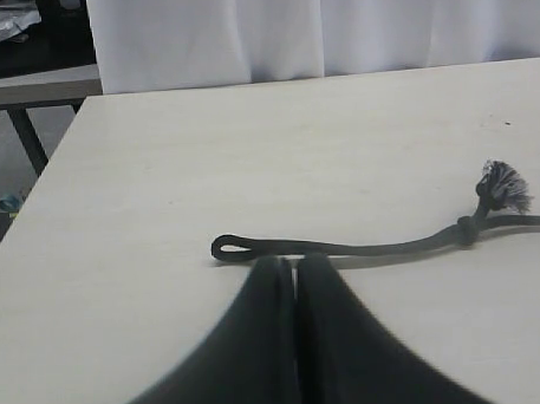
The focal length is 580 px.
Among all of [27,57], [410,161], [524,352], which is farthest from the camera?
[27,57]

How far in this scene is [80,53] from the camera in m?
0.806

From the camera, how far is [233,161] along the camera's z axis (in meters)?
0.545

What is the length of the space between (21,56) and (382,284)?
2.097 feet

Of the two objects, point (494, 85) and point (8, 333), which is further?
point (494, 85)

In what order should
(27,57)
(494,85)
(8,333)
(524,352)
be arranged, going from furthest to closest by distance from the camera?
1. (27,57)
2. (494,85)
3. (8,333)
4. (524,352)

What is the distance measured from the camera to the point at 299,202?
1.572 ft

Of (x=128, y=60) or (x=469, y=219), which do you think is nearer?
(x=469, y=219)

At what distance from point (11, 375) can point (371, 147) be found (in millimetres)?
345

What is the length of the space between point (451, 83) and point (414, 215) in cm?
25.9

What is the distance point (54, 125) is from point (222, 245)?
1.120 meters

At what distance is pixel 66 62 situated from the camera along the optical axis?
2.605 ft

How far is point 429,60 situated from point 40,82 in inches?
19.32

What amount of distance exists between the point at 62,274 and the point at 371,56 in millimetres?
429

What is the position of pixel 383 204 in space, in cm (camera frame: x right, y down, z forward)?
(9.1, 0.2, 46.6)

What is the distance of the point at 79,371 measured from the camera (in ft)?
1.183

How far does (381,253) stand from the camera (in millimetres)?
415

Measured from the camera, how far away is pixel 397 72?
68.1 cm

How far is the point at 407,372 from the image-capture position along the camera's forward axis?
0.250 feet

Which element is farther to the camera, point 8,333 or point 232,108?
point 232,108

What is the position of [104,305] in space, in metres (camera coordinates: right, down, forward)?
(-0.112, 0.069, 0.404)

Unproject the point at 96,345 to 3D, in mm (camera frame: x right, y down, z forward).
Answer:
(-108, 89, 376)

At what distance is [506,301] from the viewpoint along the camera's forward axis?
0.369 metres
